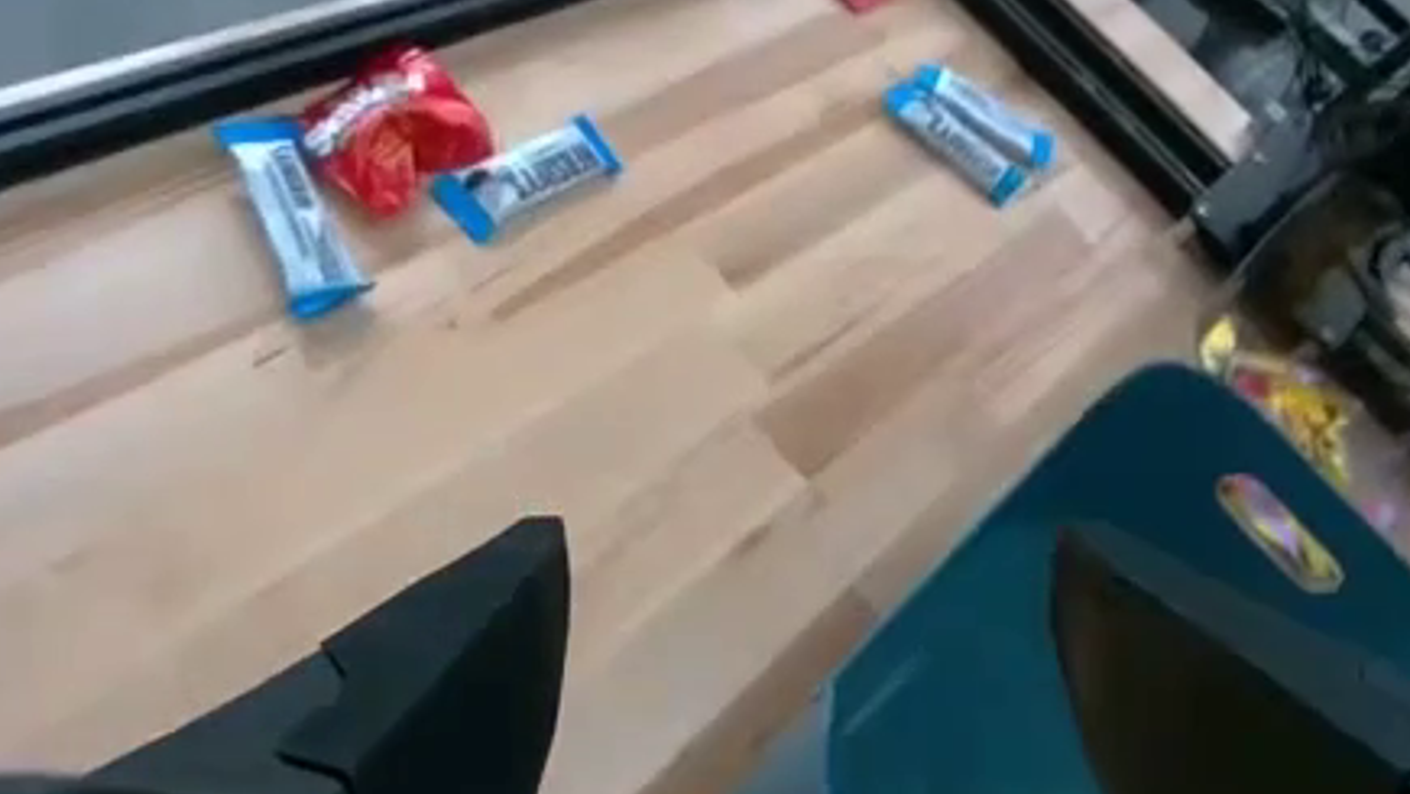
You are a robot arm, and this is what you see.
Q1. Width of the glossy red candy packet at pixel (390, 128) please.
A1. In reality, the glossy red candy packet at pixel (390, 128) is 7.1 cm wide.

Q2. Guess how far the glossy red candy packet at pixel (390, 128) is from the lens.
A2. Looking through the camera, the glossy red candy packet at pixel (390, 128) is about 45.1 cm away.

